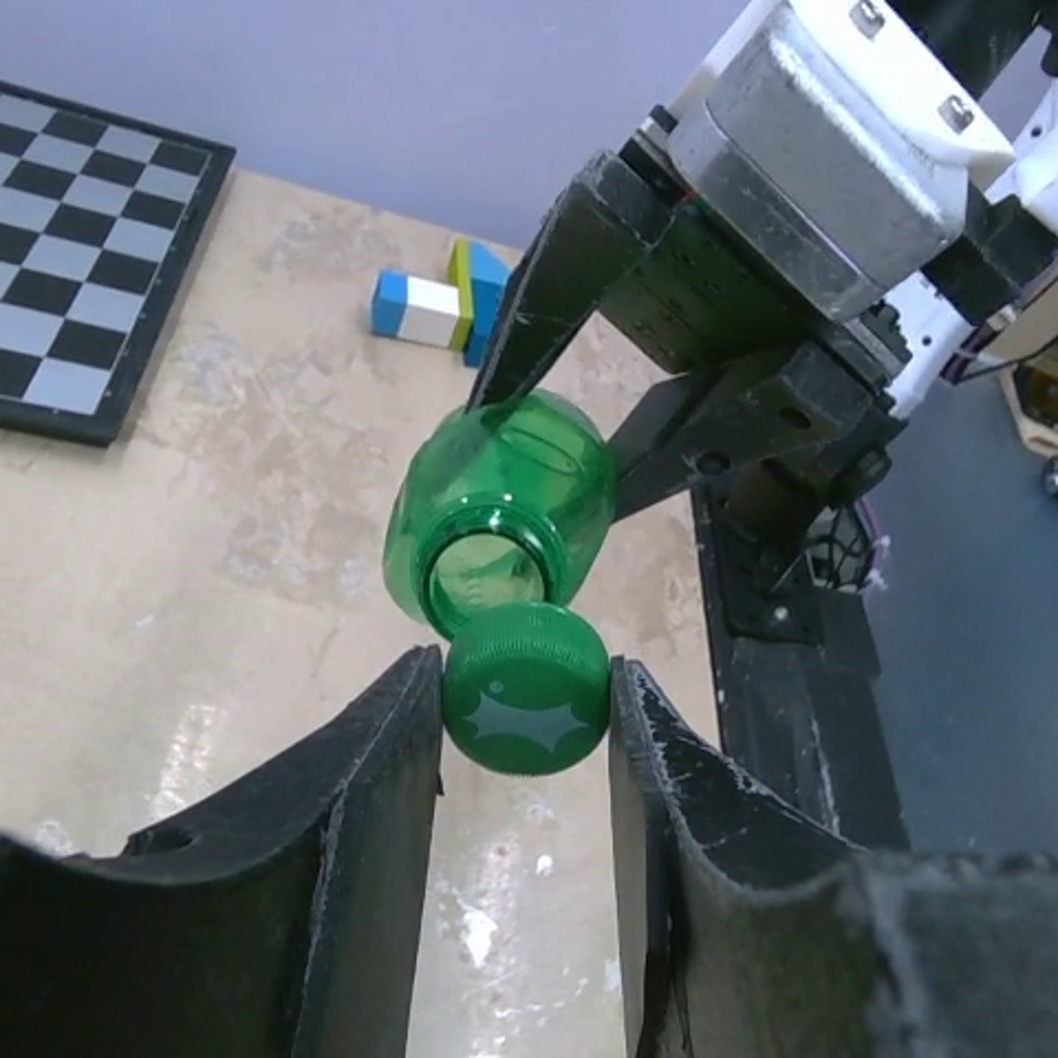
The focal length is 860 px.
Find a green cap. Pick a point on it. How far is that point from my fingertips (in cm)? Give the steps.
Where the fingertips would meet: at (524, 678), depth ≈ 14.8 cm
Green cap: at (523, 688), depth ≈ 13.7 cm
Forward = object depth − fingertip depth = 13.7 − 14.8 = -1.1 cm
Right of the fingertips ≈ 0.1 cm
Down from the fingertips ≈ 0.0 cm
Straight-line distance = √(forward² + right² + down²) = √((-1.1)² + 0.1² + 0.0²) = 1.1 cm
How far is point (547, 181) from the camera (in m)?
0.715
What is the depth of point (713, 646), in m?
0.546
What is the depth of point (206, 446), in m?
0.510
